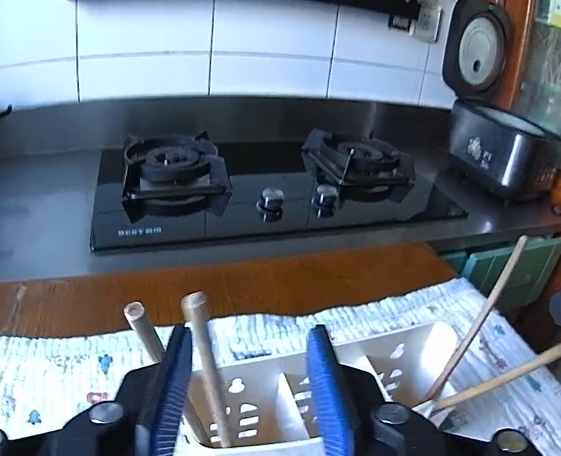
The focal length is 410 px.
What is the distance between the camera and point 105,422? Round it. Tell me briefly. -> Close to 0.07 m.
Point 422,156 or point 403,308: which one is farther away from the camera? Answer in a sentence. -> I think point 422,156.
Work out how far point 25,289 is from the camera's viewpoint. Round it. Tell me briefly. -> Roughly 0.46 m from the viewpoint.
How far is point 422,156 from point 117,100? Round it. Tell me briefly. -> Roughly 0.83 m.
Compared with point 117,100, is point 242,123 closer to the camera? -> no
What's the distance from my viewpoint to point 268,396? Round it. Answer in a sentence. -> I'd say 0.26 m.
